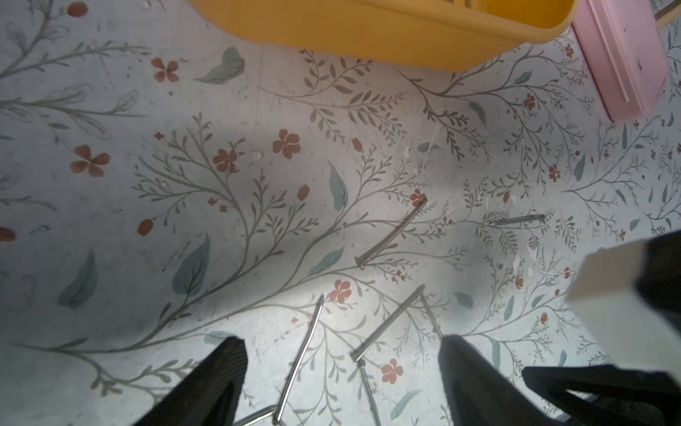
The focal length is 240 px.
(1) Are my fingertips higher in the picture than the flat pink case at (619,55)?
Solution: no
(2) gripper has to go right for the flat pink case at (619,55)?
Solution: yes
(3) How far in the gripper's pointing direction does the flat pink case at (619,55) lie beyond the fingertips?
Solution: roughly 0.225 metres
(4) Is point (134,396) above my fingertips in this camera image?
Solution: no
